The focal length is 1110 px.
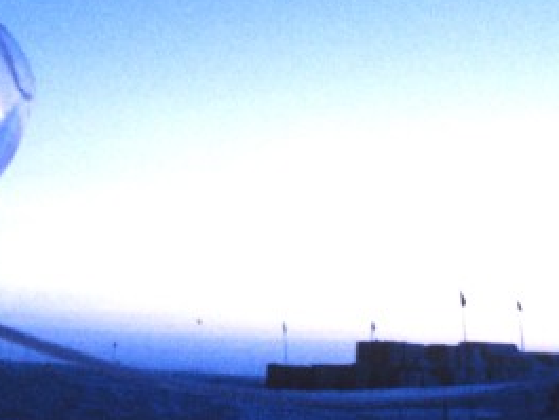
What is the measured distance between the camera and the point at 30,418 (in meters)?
21.4

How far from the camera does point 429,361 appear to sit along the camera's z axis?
98.3 feet

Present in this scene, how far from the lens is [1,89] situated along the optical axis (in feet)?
25.7

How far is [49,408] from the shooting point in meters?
23.5

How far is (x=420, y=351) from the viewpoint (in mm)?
30443

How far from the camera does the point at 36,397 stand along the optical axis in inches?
999
